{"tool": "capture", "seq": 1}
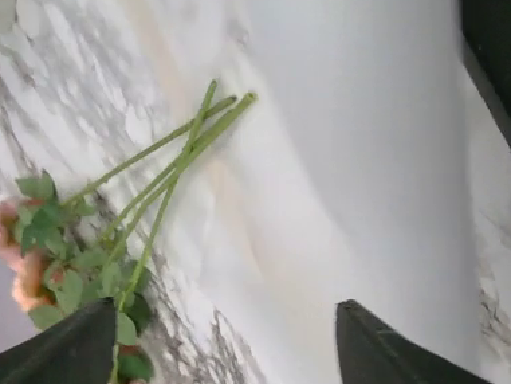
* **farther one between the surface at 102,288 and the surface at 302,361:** The surface at 102,288.
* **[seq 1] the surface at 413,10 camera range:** 26cm.
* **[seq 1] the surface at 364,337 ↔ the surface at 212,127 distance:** 29cm.
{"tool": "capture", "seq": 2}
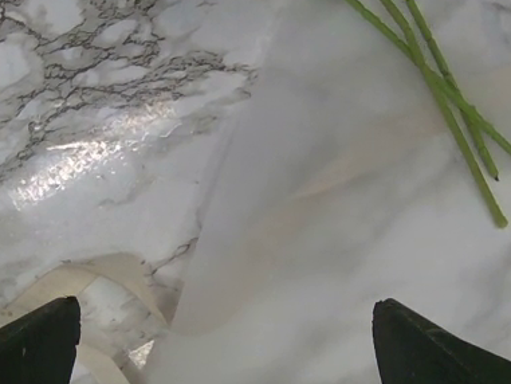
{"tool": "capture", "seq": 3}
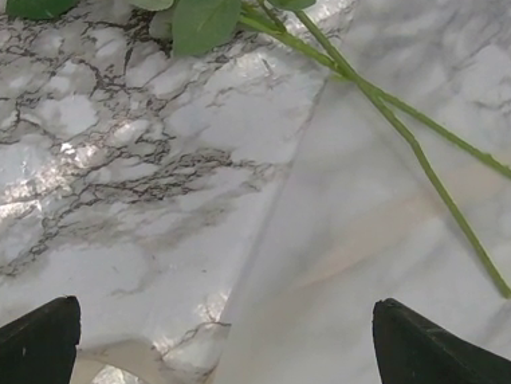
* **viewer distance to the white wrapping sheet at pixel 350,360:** 35cm.
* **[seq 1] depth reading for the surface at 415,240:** 30cm.
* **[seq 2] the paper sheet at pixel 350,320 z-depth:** 34cm.
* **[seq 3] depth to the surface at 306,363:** 34cm.
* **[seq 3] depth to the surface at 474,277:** 37cm.
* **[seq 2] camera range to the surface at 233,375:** 33cm.
